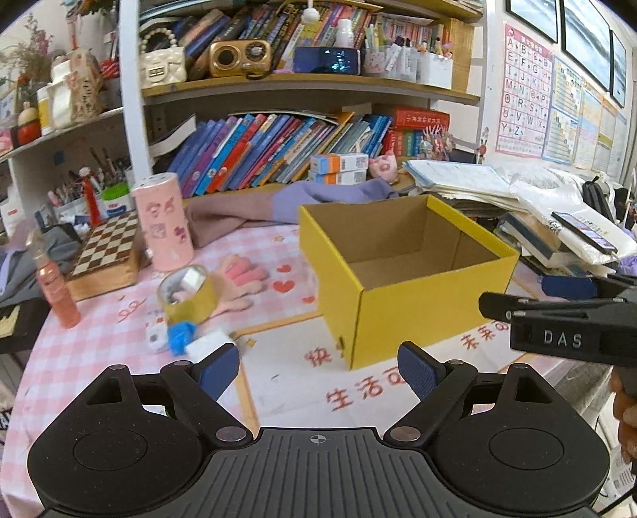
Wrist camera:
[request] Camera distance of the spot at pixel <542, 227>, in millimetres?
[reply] 484 mm.
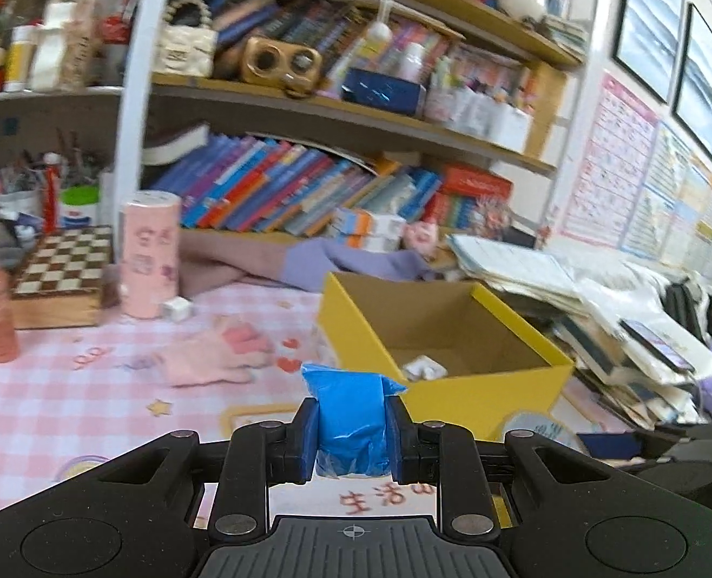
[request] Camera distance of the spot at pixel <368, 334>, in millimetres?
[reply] 377 mm.
